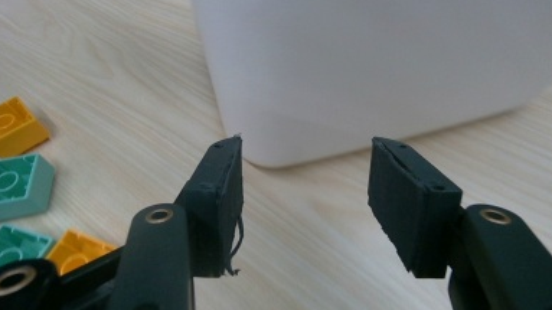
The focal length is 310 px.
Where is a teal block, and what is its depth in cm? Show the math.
Location: (13, 183)
Endpoints: (14, 157), (14, 218)
Size in the image = 218 - 157 = 61 px
Actual size ≈ 3.7 cm
Depth = focal length × actual size / size in the image = 310 × 3.7 / 61 = 18.8 cm
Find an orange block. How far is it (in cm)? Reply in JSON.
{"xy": [7, 124], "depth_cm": 21.5}
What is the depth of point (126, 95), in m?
0.25
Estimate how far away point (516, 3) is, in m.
0.16
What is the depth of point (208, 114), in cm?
24.2
